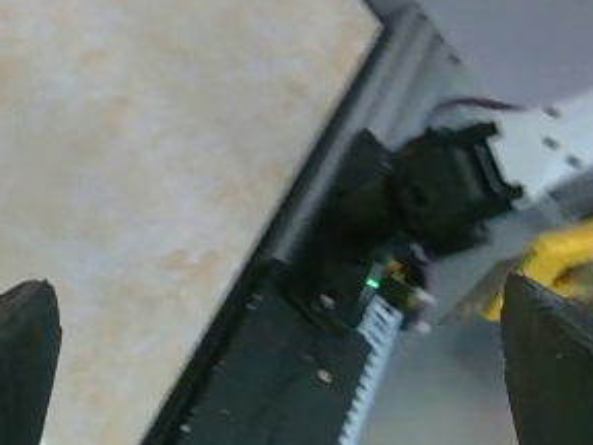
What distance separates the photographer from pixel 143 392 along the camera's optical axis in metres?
0.485

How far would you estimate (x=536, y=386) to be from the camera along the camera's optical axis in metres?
0.128

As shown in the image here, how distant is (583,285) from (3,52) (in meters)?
0.395

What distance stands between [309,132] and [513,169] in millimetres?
190

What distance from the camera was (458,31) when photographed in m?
0.867

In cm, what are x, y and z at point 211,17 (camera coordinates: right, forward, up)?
(-6.8, 62.9, 16.2)

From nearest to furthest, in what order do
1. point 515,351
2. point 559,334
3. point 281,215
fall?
point 559,334 → point 515,351 → point 281,215

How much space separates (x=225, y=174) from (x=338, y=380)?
17.2 cm

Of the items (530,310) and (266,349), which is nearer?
(530,310)

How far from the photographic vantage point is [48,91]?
1.642 feet

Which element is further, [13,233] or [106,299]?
[106,299]

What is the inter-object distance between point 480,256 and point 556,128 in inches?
10.31

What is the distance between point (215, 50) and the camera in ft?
2.038

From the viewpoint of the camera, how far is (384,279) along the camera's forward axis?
67.8 centimetres

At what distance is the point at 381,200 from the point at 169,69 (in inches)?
7.25

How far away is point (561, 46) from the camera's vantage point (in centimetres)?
83.8

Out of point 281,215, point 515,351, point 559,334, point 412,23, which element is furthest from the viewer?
point 412,23

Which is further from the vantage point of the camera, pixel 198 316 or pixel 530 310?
pixel 198 316

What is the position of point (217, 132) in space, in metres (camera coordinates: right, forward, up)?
(-0.059, 0.596, 0.067)

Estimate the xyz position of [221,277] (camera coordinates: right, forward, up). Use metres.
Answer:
(-0.052, 0.556, -0.037)

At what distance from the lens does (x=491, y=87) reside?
901 mm

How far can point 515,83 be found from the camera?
0.888 metres

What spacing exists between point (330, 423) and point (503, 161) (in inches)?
8.60
